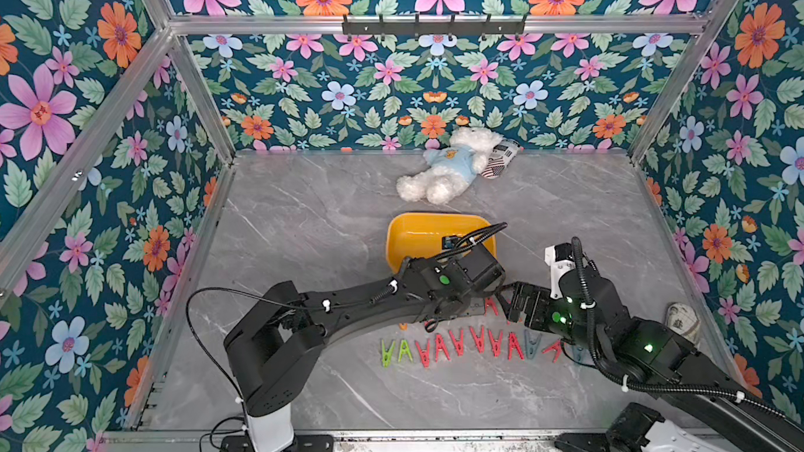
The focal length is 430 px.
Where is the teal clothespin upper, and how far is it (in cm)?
(531, 346), 86.9 cm
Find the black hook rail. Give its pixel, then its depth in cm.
(380, 27), 93.7 cm
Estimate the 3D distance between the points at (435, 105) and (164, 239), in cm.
73.5
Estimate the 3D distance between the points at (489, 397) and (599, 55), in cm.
81.5
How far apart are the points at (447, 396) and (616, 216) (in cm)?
62.4
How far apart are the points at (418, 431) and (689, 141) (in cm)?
91.2
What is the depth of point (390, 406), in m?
0.815
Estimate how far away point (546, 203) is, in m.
1.117
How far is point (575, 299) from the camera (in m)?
0.568
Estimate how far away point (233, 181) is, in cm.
118.1
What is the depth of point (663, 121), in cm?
114.3
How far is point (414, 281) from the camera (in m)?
0.599
